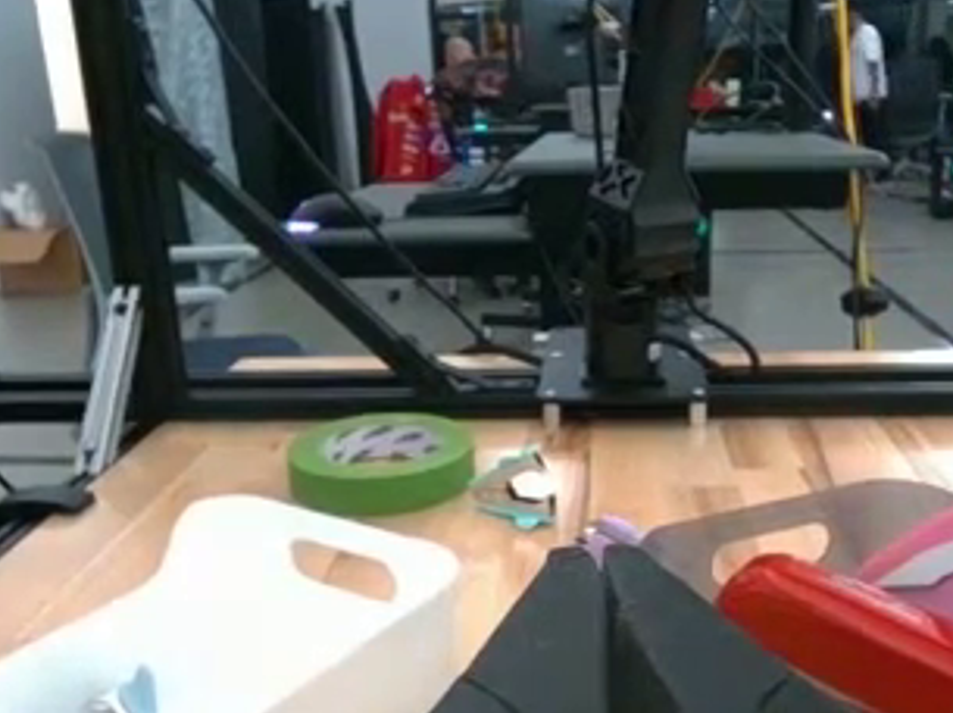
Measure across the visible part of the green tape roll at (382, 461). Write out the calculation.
Physical size ≈ 11.3 cm
Edges: (289, 464), (473, 464)
Size in pixels = 473 − 289 = 184 px
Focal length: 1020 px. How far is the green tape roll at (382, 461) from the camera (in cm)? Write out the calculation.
Depth = focal length × physical size ÷ size in pixels = 1020 × 11.3 ÷ 184 = 62.6 cm
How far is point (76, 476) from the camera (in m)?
0.681
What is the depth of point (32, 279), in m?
4.396
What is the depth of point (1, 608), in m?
0.520
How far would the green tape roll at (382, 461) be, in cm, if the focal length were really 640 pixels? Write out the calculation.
Depth = focal length × physical size ÷ size in pixels = 640 × 11.3 ÷ 184 = 39.3 cm
